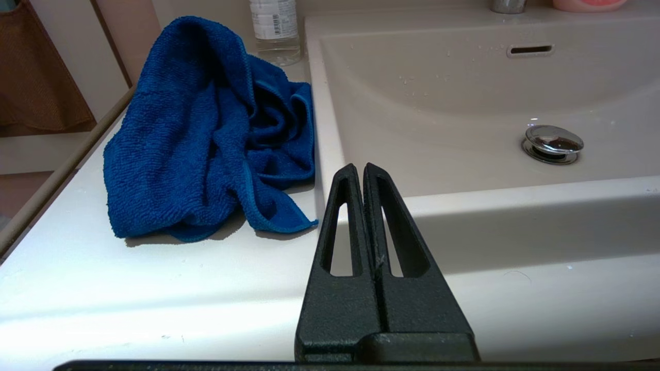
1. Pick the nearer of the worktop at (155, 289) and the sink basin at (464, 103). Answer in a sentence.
Between the worktop at (155, 289) and the sink basin at (464, 103), the one more in the foreground is the worktop.
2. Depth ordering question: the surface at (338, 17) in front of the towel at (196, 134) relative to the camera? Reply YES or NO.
NO.
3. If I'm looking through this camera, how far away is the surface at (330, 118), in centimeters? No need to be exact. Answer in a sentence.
Seen from the camera, the surface at (330, 118) lies at a depth of 26 centimeters.
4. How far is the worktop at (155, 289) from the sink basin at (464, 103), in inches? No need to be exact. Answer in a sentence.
The distance separating the worktop at (155, 289) and the sink basin at (464, 103) is roughly 18 inches.
